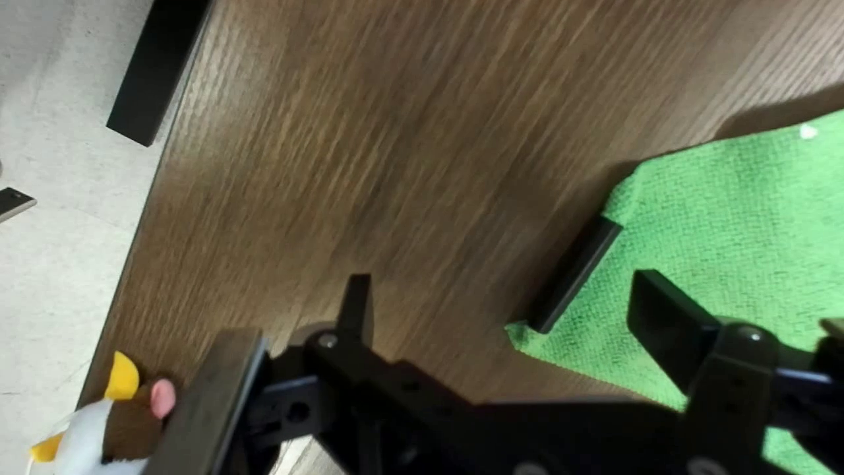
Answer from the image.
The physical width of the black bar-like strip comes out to 0.013 m.
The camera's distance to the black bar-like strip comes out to 0.178 m.
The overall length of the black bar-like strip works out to 0.050 m.
